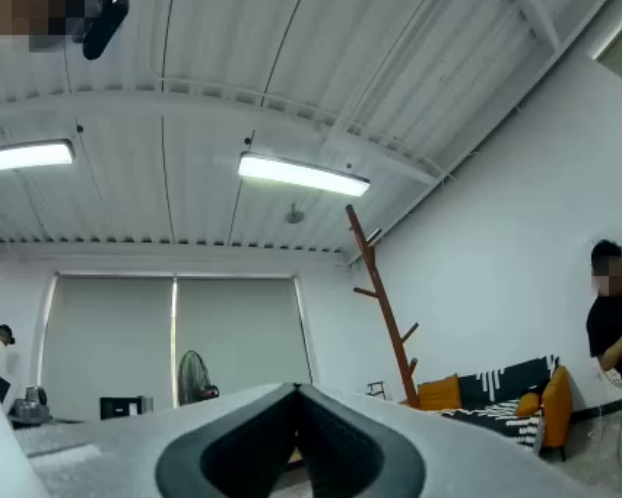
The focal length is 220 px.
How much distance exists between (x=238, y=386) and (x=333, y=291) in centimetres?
188.0

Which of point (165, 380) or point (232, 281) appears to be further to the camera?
point (232, 281)

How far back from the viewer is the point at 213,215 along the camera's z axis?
2.380 m

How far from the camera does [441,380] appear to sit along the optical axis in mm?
1922

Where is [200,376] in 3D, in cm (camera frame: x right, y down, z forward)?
(-87.1, 98.0, 143.6)

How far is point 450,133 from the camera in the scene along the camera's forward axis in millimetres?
1983

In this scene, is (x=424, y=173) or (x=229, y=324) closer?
(x=424, y=173)

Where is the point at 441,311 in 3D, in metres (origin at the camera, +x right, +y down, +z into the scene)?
(1.473, 0.669, 2.201)

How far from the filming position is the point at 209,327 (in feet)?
8.180

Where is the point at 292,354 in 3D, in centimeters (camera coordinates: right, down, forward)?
(-24.0, 139.5, 271.0)

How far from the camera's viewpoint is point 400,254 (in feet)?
9.375

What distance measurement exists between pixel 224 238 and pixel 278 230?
0.715 m

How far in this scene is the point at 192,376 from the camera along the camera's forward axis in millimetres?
1420

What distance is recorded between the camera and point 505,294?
1621 millimetres

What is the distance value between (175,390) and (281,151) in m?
2.763

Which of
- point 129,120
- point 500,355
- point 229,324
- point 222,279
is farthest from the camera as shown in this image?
point 222,279

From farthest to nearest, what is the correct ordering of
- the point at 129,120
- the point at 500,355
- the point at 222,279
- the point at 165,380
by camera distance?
the point at 222,279 → the point at 165,380 → the point at 500,355 → the point at 129,120

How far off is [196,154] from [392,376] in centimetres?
340.8

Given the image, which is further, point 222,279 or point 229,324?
point 222,279

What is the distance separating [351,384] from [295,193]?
2.469 m

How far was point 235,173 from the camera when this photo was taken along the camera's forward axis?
198.7 cm

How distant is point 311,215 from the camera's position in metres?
2.751

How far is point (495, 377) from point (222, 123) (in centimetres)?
322.1
